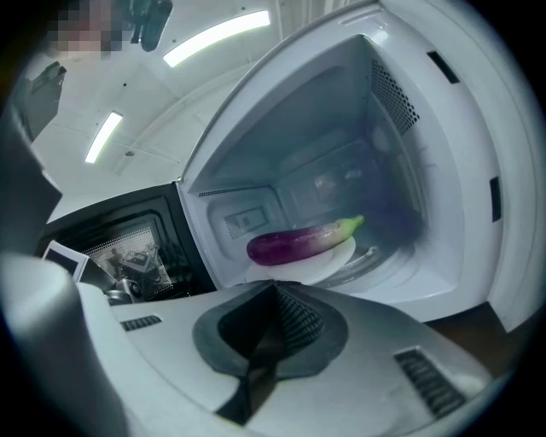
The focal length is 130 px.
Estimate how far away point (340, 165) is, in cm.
27.5
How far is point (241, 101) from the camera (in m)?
0.089
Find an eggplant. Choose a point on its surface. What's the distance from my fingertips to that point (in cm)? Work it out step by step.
Where the fingertips would meet: pixel (266, 276), depth ≈ 10.7 cm
Eggplant: pixel (287, 246), depth ≈ 14.7 cm
Ahead = object depth - fingertip depth = 14.7 - 10.7 = 4.0 cm
Right of the fingertips ≈ 2.2 cm
Down from the fingertips ≈ -1.7 cm
Total distance = √(ahead² + right² + down²) = √(4.0² + 2.2² + (-1.7)²) = 4.9 cm
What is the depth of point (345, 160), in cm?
26.6
